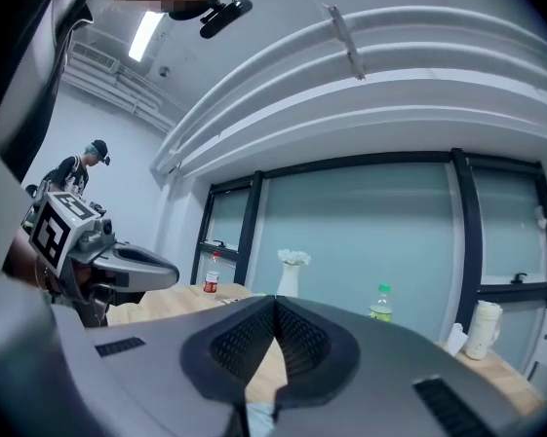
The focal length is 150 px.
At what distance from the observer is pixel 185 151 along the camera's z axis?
5.535ft

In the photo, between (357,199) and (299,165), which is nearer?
(357,199)

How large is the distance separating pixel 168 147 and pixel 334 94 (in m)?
2.025

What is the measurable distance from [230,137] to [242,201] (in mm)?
717

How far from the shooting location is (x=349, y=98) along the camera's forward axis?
758mm

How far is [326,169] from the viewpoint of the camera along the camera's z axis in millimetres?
1200

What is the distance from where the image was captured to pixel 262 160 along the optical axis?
1.379m

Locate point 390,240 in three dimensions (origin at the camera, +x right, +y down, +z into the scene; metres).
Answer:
(0.754, 0.137, 0.793)

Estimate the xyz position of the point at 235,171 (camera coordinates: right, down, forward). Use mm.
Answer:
(-448, -554, 1683)

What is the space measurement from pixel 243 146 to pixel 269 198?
23.34 inches

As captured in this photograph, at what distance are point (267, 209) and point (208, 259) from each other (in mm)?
1039

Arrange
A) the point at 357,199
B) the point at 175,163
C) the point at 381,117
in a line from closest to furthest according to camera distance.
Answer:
1. the point at 381,117
2. the point at 357,199
3. the point at 175,163

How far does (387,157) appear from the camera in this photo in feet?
2.851

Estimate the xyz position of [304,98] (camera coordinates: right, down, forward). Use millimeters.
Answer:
(214, -849, 875)

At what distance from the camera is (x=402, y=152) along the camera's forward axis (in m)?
0.808

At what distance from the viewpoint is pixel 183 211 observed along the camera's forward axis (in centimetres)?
178.1

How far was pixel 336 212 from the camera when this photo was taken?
105.6 centimetres

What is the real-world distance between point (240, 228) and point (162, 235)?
1.410 meters

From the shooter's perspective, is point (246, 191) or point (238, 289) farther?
point (246, 191)

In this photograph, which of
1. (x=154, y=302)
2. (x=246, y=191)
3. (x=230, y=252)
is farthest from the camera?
(x=246, y=191)

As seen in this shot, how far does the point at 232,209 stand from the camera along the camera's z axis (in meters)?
1.784

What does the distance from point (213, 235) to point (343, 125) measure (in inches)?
73.26

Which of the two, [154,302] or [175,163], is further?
[175,163]
